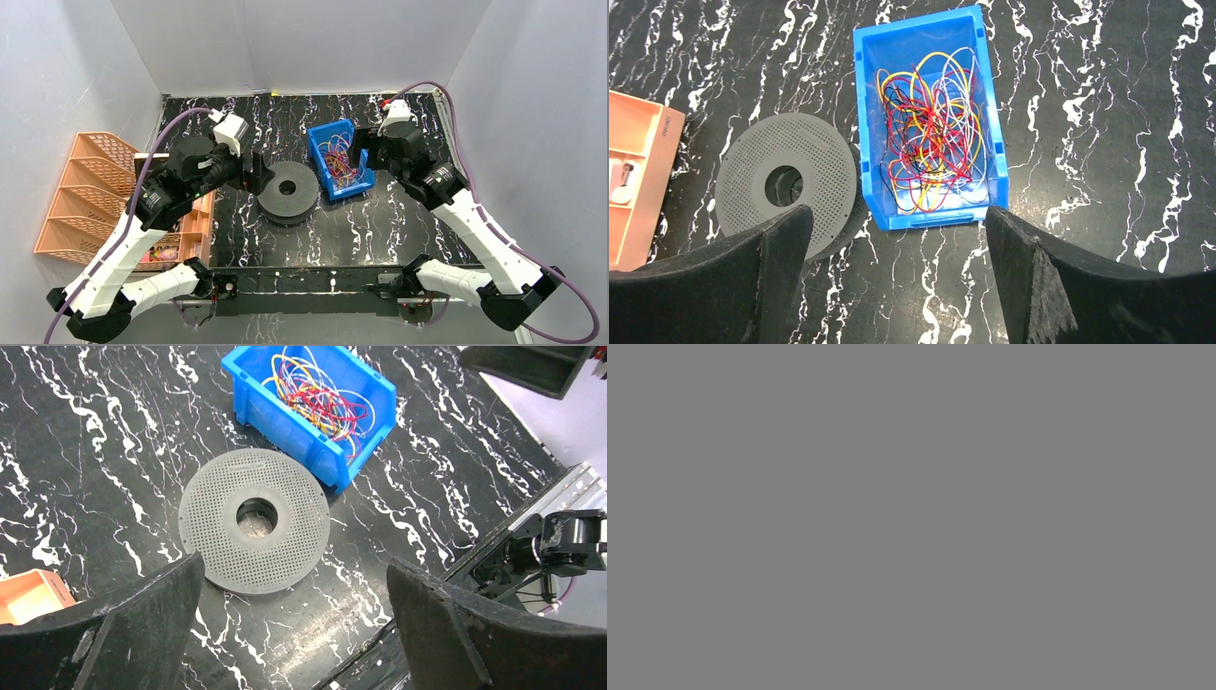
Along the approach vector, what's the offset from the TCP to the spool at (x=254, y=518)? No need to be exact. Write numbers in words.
Twenty-two centimetres

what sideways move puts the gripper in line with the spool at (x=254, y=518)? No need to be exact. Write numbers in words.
Left by six centimetres

